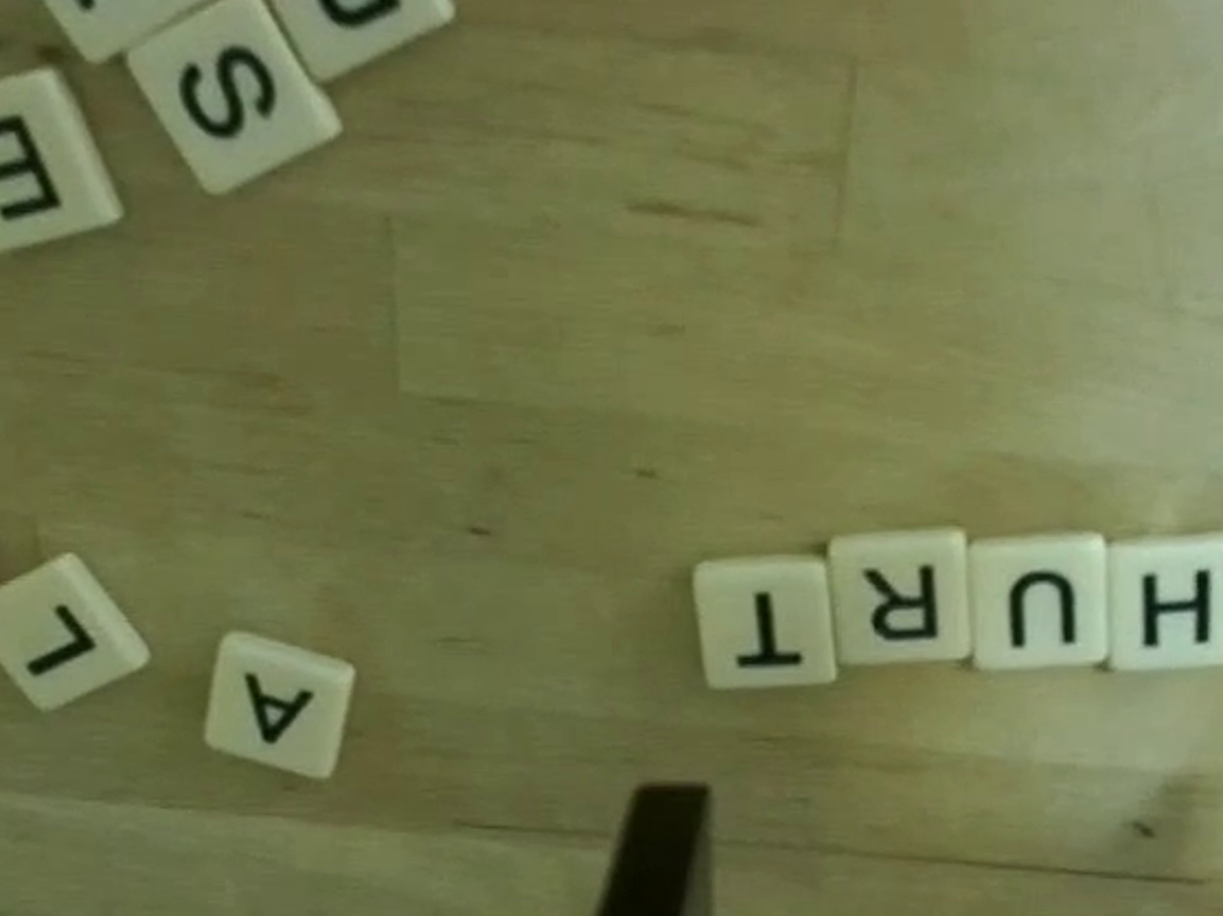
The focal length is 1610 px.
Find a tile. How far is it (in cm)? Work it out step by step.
Position in the image: (242, 108)
Opposite edges: (167, 133), (295, 56)
Apparent size = sqrt((295 - 167)^2 + (133 - 56)^2) = 149 px
Physical size ≈ 1.9 cm
Distance = focal length * physical size / apparent size = 1610 * 1.9 / 149 = 20.5 cm
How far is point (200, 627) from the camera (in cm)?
23.0
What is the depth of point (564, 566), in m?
0.22
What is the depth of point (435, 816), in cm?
24.3
